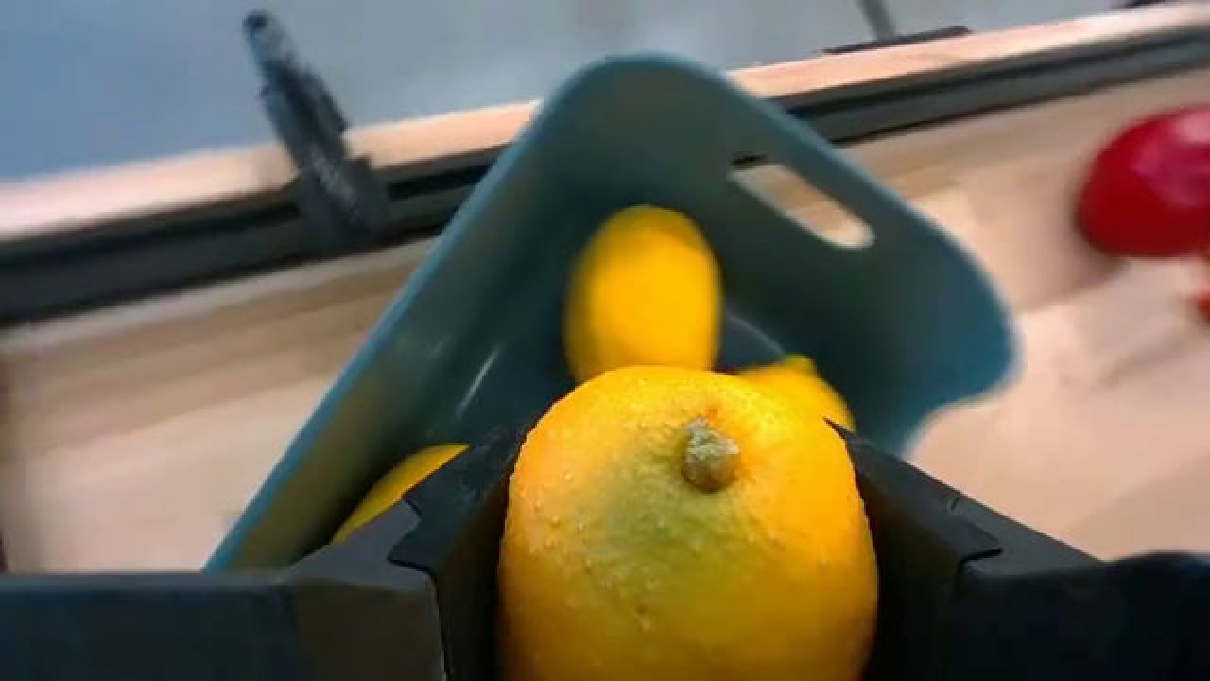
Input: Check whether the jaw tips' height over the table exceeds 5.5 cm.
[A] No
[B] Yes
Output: B
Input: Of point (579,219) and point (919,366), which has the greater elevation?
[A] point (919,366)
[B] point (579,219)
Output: A
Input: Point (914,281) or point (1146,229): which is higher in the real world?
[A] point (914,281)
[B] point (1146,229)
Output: A
